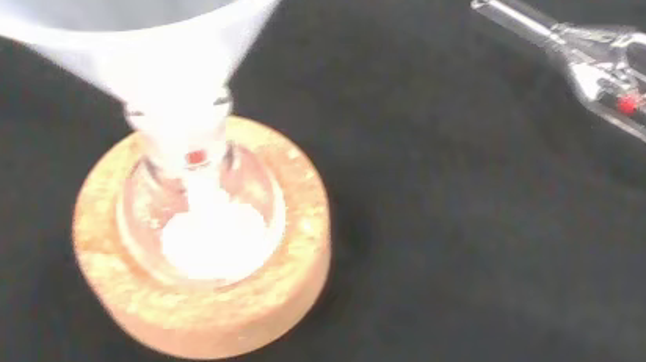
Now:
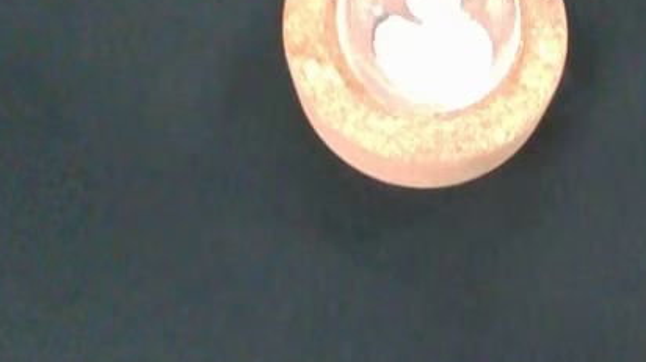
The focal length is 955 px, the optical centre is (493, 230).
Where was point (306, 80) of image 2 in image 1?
[93, 270]
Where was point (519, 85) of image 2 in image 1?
[287, 256]
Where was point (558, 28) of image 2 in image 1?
[319, 208]
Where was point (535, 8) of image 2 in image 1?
[297, 194]
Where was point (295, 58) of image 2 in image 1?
[84, 253]
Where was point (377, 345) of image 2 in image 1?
out of view
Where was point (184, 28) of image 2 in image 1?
out of view
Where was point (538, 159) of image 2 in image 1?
[322, 325]
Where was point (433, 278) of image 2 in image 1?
out of view
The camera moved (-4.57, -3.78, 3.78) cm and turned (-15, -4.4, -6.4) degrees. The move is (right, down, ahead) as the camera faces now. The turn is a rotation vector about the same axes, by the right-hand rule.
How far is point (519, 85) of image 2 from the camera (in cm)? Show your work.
In image 1: (287, 256)
Lens distortion: small
Corrected for the turn = (287, 256) rotated by (15, 4.4, 6.4) degrees = (370, -16)
Parallax in x = 370 - 519 = -149 px
Pixels from centre = 370 - 493 = -123 px
Depth = (focal length × move right - pixels from centre × move ahead) / parallax = (955 × (-4.57) - (-123) × 3.78) / (-149) = (-4364.35 - (-464.94)) / (-149) = -3899.41 / (-149) = 26.2 cm
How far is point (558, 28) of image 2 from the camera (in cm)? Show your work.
In image 1: (319, 208)
Lens distortion: small
Corrected for the turn = (319, 208) rotated by (15, 4.4, 6.4) degrees = (406, -64)
Parallax in x = 406 - 558 = -152 px
Pixels from centre = 406 - 493 = -87 px
Depth = (focal length × move right - pixels from centre × move ahead) / parallax = (955 × (-4.57) - (-87) × 3.78) / (-152) = (-4364.35 - (-328.86)) / (-152) = -4035.49 / (-152) = 26.5 cm
